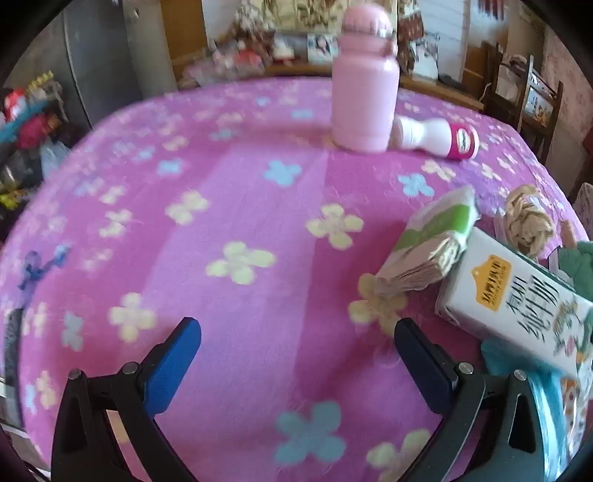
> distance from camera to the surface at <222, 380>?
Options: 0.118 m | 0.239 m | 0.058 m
0.118 m
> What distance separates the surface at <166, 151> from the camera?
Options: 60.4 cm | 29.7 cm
29.7 cm
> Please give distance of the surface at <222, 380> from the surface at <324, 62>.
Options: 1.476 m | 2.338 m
1.476 m
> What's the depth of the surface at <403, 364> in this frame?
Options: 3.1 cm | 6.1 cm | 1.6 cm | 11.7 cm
11.7 cm
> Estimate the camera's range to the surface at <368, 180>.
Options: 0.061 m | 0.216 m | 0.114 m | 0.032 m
0.216 m
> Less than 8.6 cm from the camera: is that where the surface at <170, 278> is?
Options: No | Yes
No
